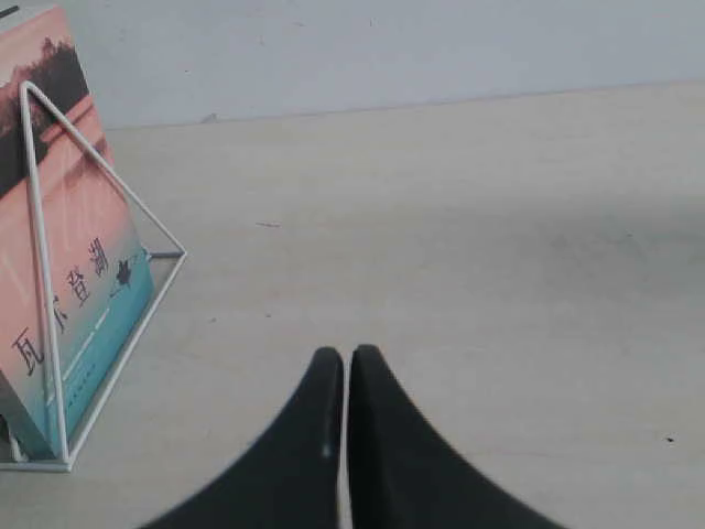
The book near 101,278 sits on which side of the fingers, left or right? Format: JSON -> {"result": "left"}
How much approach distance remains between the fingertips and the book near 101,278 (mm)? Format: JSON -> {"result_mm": 221}
